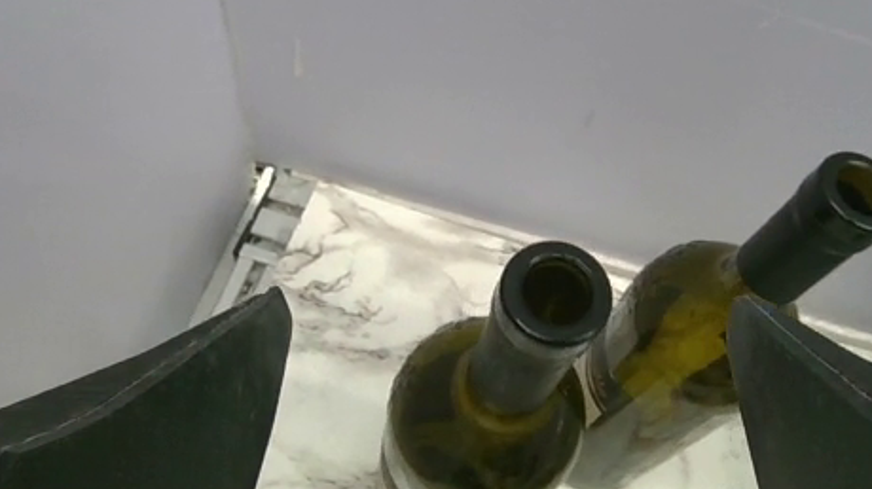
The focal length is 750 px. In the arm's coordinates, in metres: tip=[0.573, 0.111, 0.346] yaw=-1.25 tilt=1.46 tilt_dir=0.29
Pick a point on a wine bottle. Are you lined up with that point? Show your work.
Wine bottle: pixel (486, 408)
Going straight down, the gripper lands at: (428, 479)
Error right in the image ≈ 0.013 m
Error up in the image ≈ 0.015 m
Image right, in the arm's axes = (cos(yaw), sin(yaw)) = (cos(-1.25), sin(-1.25)) = (0.315, -0.949)
Image up, in the arm's axes = (-sin(yaw), cos(yaw)) = (0.949, 0.315)
Move = error right × image right + error up × image up = 0.013 × (0.315, -0.949) + 0.015 × (0.949, 0.315) = (0.018, -0.008) m
New position = tip + move = (0.573, 0.111) + (0.018, -0.008) = (0.591, 0.103) m
Distance to move = √(0.018² + (-0.008)²) = 0.01970 m
Lined up (within 0.02 m)? 0.01970 < 0.02, so yes
